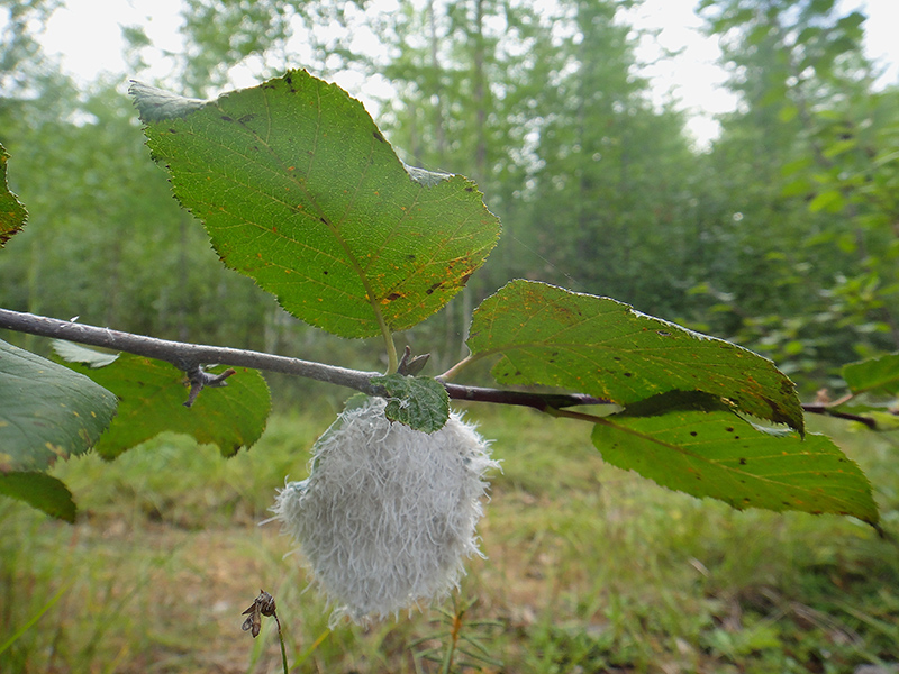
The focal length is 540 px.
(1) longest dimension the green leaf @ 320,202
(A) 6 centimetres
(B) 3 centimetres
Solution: (A)
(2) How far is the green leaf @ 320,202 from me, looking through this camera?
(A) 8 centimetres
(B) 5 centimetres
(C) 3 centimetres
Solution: (A)
